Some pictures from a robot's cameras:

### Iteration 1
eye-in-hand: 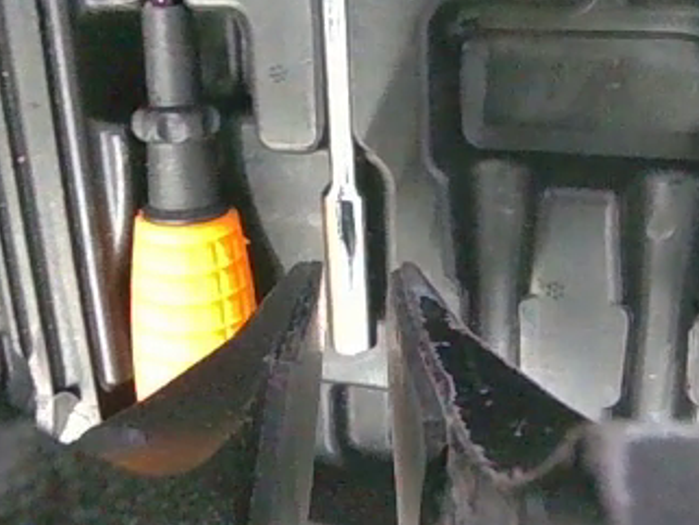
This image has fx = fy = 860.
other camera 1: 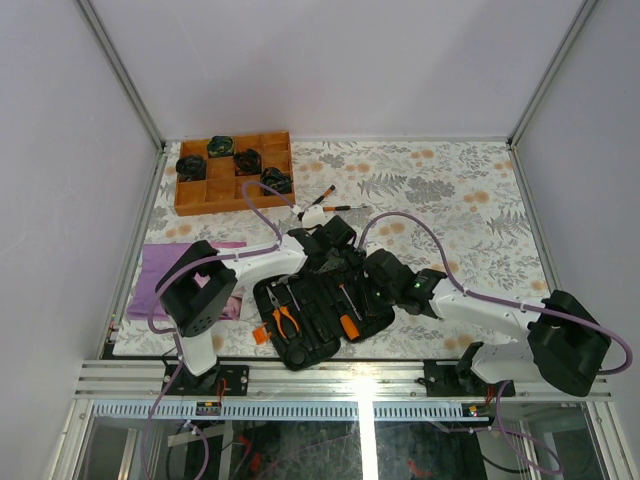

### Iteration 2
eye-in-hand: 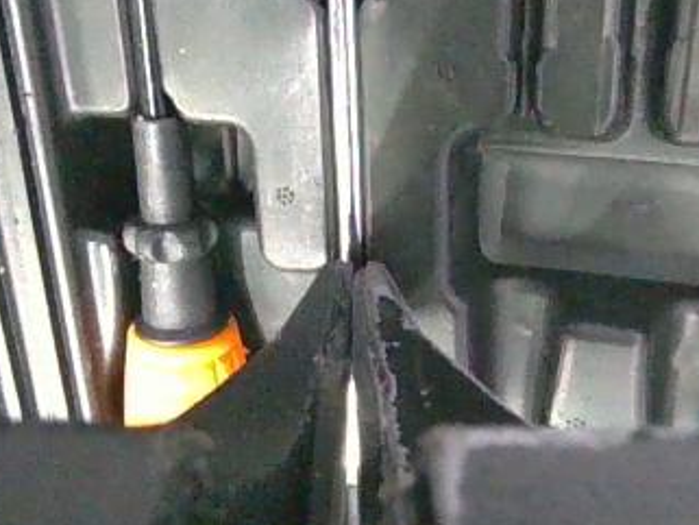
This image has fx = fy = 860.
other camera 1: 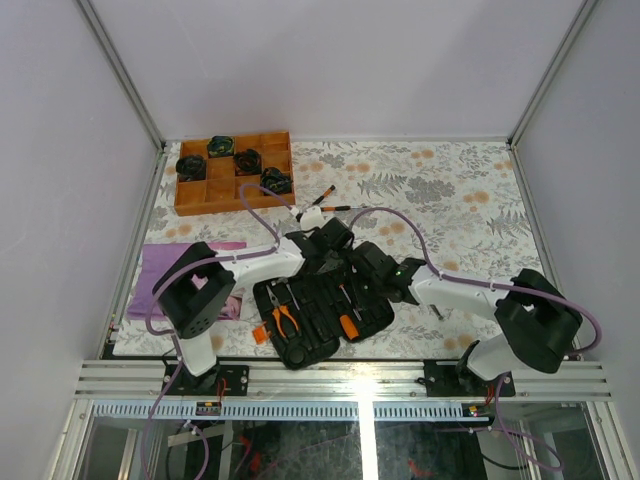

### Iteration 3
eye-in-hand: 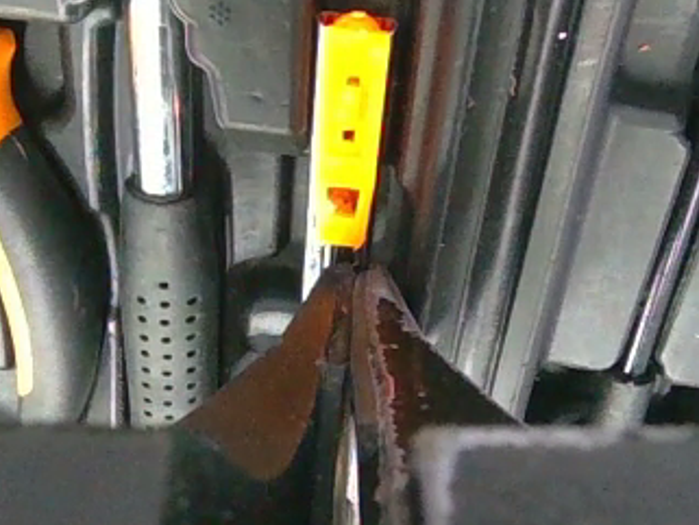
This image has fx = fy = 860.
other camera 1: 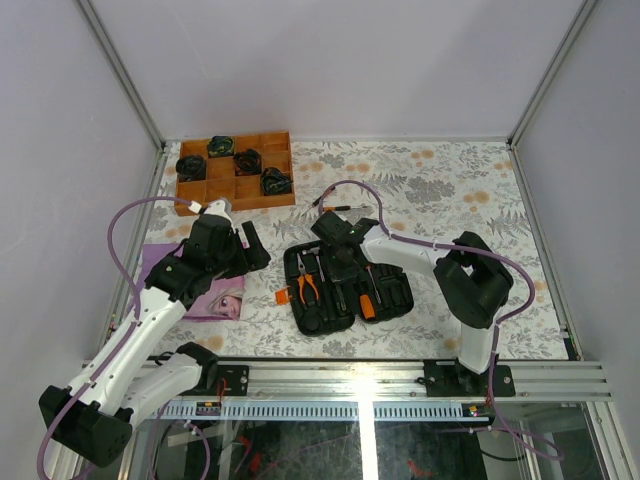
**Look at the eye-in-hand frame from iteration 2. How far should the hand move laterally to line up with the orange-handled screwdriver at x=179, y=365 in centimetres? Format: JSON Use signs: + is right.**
{"right_cm": -3.3}

